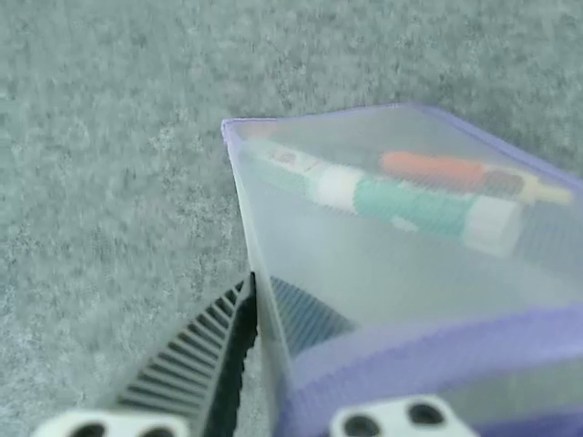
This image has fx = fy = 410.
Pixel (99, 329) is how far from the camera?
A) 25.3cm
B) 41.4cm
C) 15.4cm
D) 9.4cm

A

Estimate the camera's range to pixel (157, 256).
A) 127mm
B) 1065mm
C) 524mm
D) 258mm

D

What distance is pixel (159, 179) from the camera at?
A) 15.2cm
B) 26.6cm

B

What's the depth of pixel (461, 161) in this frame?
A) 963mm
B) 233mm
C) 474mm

B

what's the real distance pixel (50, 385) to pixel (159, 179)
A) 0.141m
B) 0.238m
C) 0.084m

A

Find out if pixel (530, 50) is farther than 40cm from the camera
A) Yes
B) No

B

